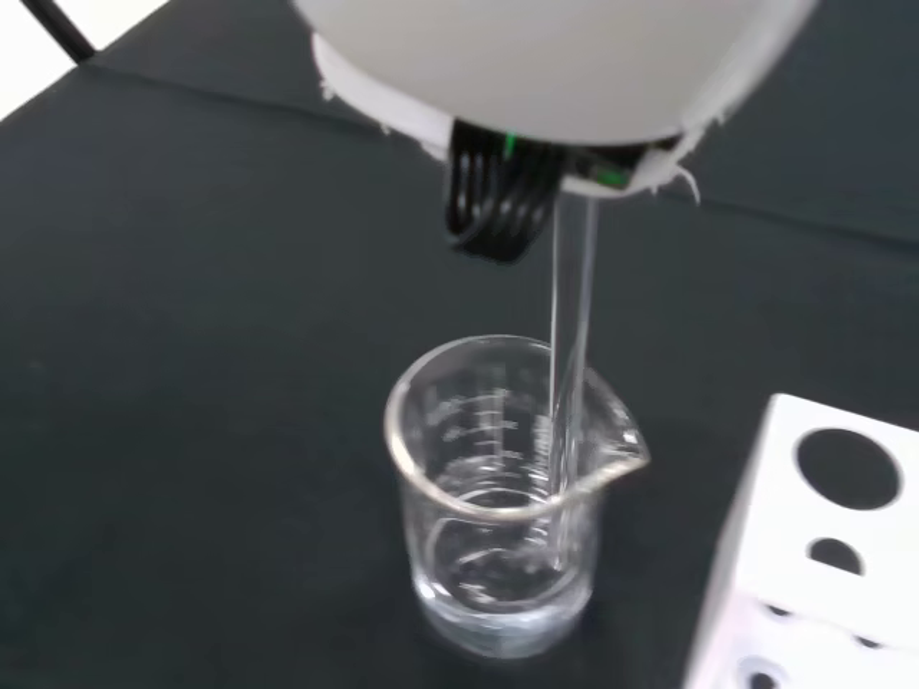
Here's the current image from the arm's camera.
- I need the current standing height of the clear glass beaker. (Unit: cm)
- It stands 9.6 cm high.
